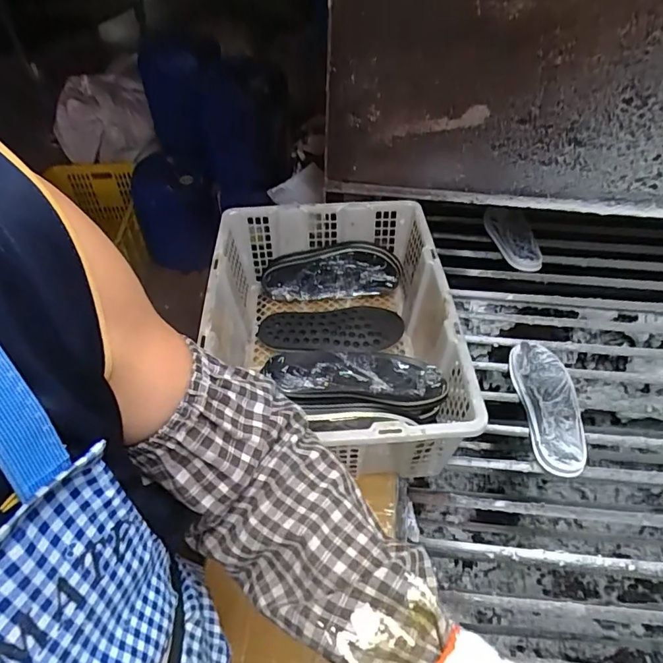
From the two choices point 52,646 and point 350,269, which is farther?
point 350,269

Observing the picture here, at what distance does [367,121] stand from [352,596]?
75.1 cm

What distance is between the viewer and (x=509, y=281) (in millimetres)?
1100

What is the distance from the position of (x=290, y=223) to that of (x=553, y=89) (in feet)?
1.532

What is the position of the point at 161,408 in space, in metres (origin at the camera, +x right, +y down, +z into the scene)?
(-0.100, 0.045, 0.289)

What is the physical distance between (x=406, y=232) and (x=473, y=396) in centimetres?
39.9

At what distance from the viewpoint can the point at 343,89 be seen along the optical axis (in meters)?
0.780

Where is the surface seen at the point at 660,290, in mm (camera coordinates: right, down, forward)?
(712, -88, 1068)

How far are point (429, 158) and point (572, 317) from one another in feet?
1.467

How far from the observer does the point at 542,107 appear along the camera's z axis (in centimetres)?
76.8

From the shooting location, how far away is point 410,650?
29.0 centimetres

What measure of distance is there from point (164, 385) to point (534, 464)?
0.646 metres

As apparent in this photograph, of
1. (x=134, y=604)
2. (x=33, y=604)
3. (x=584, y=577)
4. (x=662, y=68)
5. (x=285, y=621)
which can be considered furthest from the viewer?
(x=584, y=577)

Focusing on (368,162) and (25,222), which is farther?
(368,162)

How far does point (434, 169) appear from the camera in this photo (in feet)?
2.882

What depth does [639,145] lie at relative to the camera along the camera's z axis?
0.800 m

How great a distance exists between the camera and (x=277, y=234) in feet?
2.970

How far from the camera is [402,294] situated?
0.919 m

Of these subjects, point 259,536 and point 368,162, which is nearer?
point 259,536

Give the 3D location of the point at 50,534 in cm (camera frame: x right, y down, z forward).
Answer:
(-12.0, 8.7, 21.1)

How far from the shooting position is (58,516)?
0.703ft

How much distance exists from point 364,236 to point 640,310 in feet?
2.007

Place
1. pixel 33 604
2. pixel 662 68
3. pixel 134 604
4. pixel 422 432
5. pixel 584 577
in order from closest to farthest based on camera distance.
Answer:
pixel 33 604 < pixel 134 604 < pixel 422 432 < pixel 662 68 < pixel 584 577
